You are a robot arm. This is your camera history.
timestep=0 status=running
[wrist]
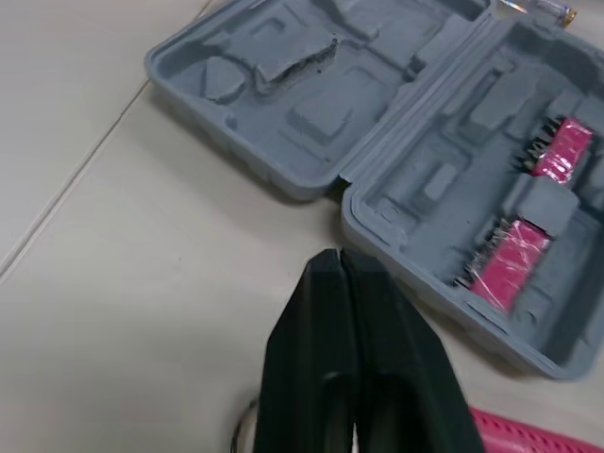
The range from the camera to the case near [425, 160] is 19.4 centimeters.
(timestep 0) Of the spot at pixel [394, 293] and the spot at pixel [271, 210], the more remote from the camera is the spot at pixel [271, 210].
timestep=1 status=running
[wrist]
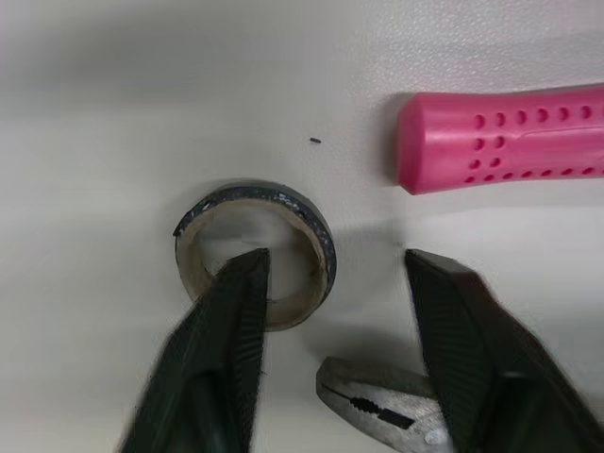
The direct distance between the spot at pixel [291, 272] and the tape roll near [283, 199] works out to 2.4 centimeters.
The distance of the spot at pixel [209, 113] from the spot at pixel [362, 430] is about 9.2 centimeters.
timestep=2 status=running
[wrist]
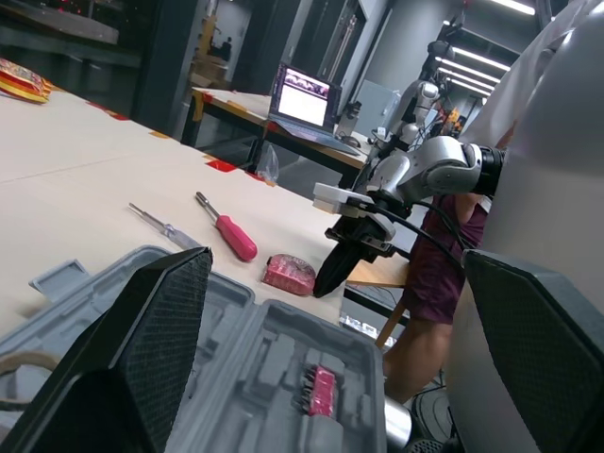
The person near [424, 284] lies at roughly 98.8 centimeters from the camera.
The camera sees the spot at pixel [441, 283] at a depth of 96.1 centimeters.
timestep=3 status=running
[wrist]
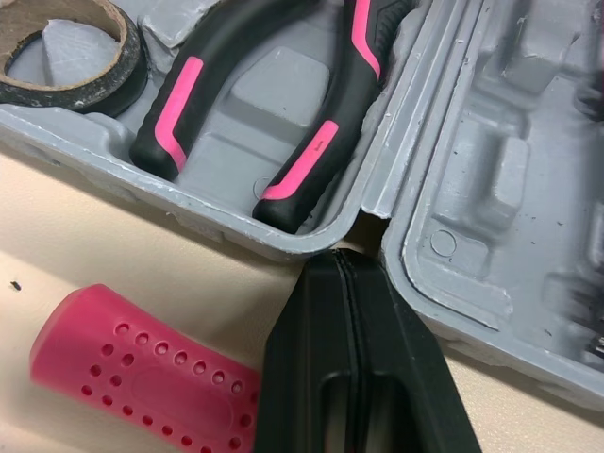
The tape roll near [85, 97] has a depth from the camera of 9.1 centimeters.
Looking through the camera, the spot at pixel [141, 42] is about 10.0 centimeters away.
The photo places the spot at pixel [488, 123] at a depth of 11.8 centimeters.
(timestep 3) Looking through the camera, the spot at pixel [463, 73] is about 10.3 centimeters away.
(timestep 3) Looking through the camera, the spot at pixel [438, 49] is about 10.6 centimeters away.
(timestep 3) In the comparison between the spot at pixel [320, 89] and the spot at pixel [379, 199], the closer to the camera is the spot at pixel [379, 199].
